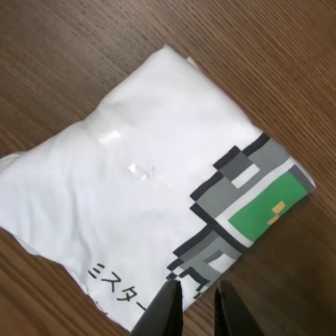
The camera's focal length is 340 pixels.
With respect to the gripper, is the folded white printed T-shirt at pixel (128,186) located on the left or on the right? left
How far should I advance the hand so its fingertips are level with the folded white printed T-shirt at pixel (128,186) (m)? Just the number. 0.123
